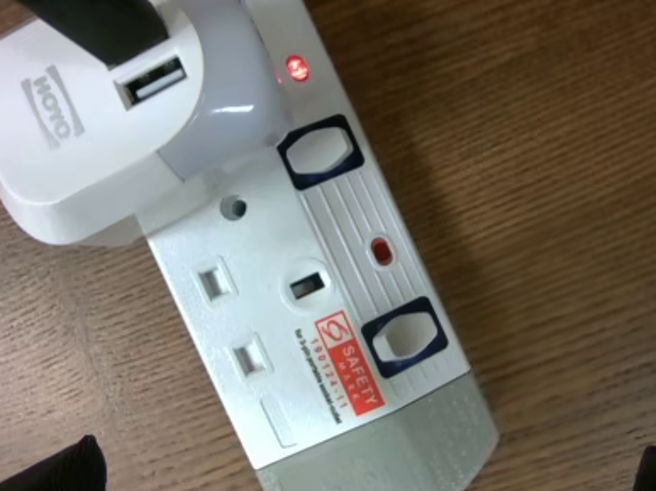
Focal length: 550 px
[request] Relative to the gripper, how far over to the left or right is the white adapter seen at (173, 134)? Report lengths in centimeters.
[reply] 4.0cm left
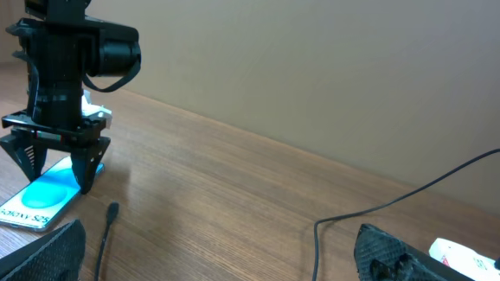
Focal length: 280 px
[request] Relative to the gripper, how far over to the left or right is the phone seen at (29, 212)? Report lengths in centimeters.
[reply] 22.9cm left
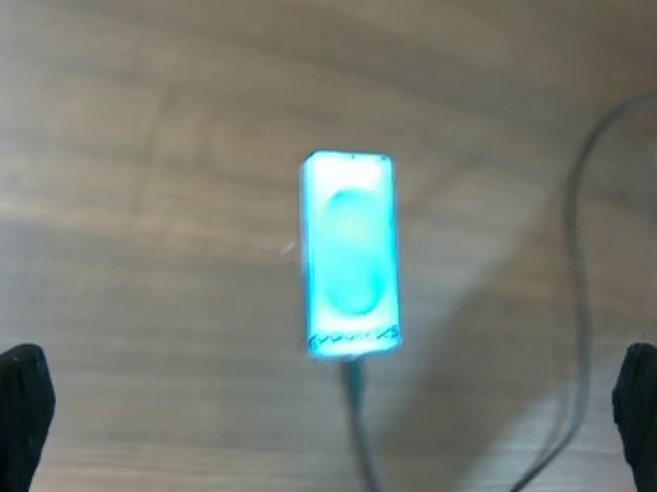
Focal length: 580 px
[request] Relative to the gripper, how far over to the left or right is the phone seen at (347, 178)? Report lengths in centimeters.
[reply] 0.6cm right
